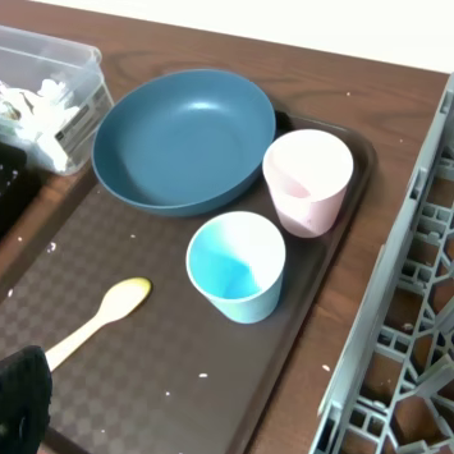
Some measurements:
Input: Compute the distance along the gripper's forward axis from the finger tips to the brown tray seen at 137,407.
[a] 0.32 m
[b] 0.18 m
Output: b
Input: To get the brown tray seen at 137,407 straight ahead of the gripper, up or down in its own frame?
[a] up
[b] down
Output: b
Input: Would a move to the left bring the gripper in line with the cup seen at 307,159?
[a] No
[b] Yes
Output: a
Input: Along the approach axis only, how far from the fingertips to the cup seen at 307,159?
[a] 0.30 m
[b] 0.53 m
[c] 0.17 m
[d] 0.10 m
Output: a
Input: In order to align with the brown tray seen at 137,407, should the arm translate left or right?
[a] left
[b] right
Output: a
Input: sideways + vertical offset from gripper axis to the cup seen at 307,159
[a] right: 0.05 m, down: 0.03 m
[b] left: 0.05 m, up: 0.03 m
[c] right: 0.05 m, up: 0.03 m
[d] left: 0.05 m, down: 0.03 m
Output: a
